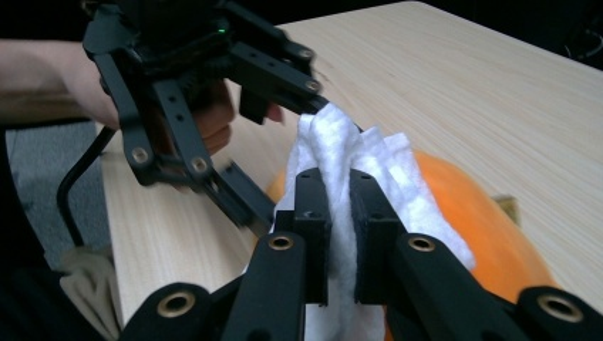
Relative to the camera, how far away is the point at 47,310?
0.258 meters

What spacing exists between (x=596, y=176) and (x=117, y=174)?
0.420 meters

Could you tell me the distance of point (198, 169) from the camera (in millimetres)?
125

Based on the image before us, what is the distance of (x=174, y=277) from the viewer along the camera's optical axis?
0.202 m

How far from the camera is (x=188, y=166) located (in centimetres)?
12.4

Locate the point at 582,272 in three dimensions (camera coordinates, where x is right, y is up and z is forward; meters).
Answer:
(0.189, -0.069, 0.207)

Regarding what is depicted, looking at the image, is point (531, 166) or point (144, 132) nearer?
point (144, 132)

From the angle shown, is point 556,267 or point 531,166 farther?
point 531,166

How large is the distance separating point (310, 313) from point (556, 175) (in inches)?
11.57

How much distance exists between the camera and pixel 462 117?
33.3 centimetres

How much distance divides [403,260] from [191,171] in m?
0.091

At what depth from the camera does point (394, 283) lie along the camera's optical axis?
6.9 centimetres

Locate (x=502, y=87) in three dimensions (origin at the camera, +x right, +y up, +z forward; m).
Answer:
(0.249, 0.103, 0.380)

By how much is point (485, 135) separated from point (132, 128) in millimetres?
316

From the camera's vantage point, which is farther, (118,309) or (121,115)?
(118,309)

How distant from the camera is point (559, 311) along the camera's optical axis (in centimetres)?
5.2

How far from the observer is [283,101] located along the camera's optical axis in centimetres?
16.6
